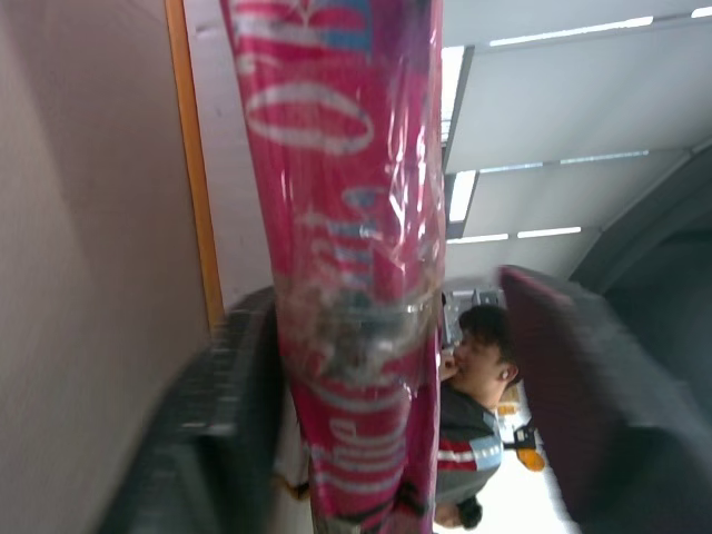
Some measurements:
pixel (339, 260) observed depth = 6.5 cm
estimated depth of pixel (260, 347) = 7.4 cm
